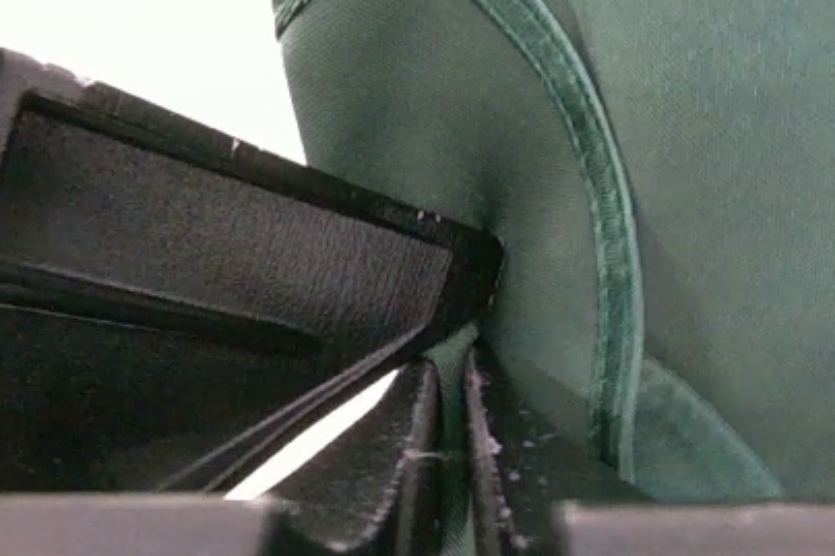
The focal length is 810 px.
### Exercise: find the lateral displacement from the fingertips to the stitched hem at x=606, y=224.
Right 0.023 meters.

